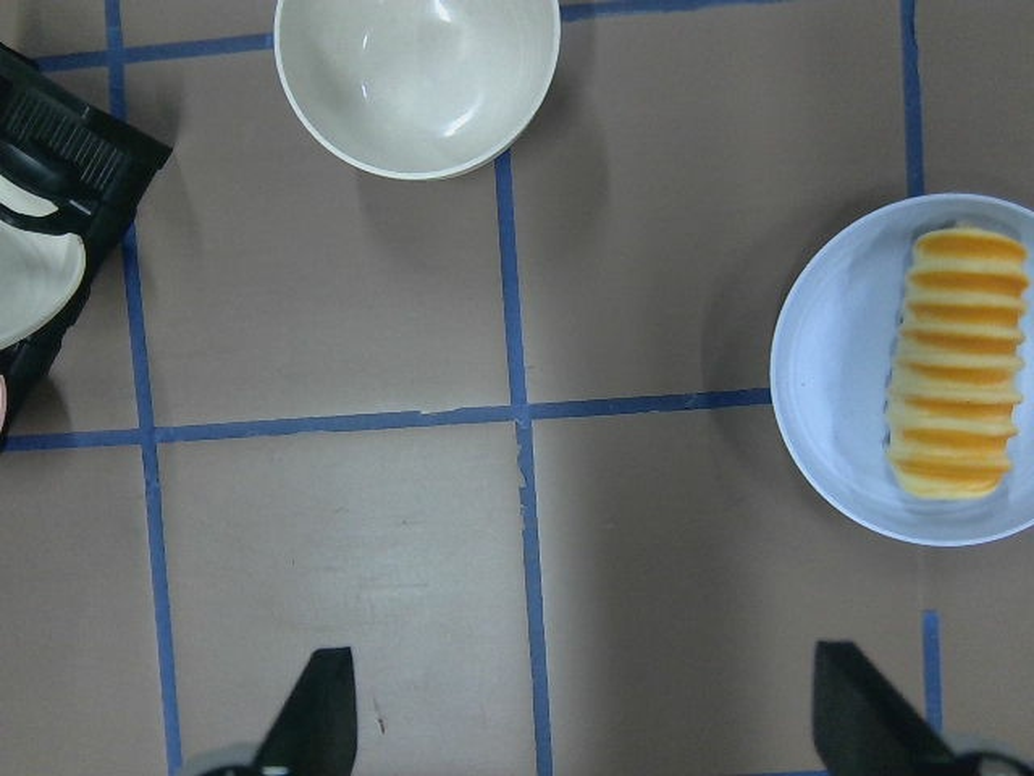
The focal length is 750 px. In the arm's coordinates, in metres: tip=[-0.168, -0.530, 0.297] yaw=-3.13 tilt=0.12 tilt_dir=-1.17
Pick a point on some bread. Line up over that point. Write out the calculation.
Bread: pixel (954, 395)
Spot straight below the gripper: (569, 482)
Offset right in the picture ~ 0.208 m
Offset up in the picture ~ 0.050 m
Picture right, in the arm's axes = (cos(yaw), sin(yaw)) = (cos(-3.13), sin(-3.13)) = (-1.000, -0.012)
Picture up, in the arm's axes = (-sin(yaw), cos(yaw)) = (0.012, -1.000)
Move = offset right * picture right + offset up * picture up = 0.208 * (-1.000, -0.012) + 0.050 * (0.012, -1.000) = (-0.207, -0.052) m
Target = tip + move = (-0.168, -0.530) + (-0.207, -0.052) = (-0.375, -0.582) m
Length of the move = sqrt((-0.207)**2 + (-0.052)**2) = 0.213 m
Lined up before moving (within 0.02 m)? 0.213 >= 0.02, so no
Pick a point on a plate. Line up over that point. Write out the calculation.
Plate: pixel (837, 319)
Spot straight below the gripper: (569, 482)
Offset right in the picture ~ 0.162 m
Offset up in the picture ~ 0.096 m
Picture right, in the arm's axes = (cos(yaw), sin(yaw)) = (cos(-3.13), sin(-3.13)) = (-1.000, -0.012)
Picture up, in the arm's axes = (-sin(yaw), cos(yaw)) = (0.012, -1.000)
Move = offset right * picture right + offset up * picture up = 0.162 * (-1.000, -0.012) + 0.096 * (0.012, -1.000) = (-0.161, -0.098) m
Target = tip + move = (-0.168, -0.530) + (-0.161, -0.098) = (-0.329, -0.628) m
Length of the move = sqrt((-0.161)**2 + (-0.098)**2) = 0.188 m
Lined up before moving (within 0.02 m)? 0.188 >= 0.02, so no
